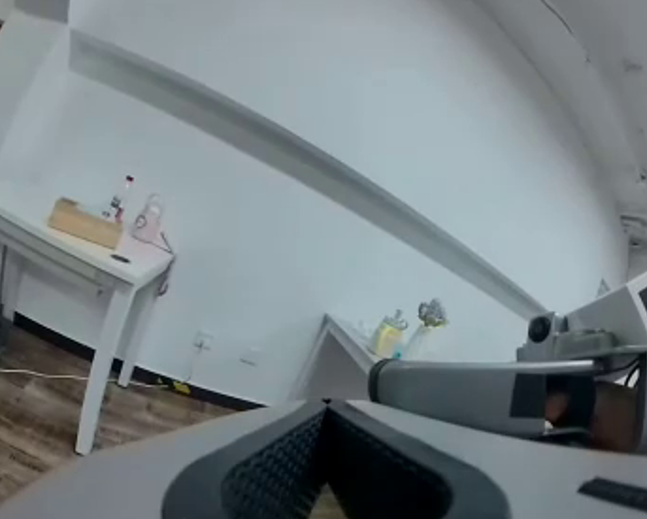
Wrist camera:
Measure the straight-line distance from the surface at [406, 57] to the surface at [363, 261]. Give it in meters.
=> around 1.17 meters
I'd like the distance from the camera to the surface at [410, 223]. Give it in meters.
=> around 1.65 meters
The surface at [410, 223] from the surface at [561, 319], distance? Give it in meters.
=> around 1.58 meters
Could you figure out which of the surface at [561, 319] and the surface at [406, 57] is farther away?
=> the surface at [406, 57]
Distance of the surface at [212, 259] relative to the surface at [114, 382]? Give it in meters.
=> around 0.82 meters
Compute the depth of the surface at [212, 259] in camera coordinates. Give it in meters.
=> around 1.34 meters
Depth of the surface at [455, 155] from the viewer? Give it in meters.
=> around 1.53 meters
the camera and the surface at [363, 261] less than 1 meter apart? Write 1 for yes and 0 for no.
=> 0
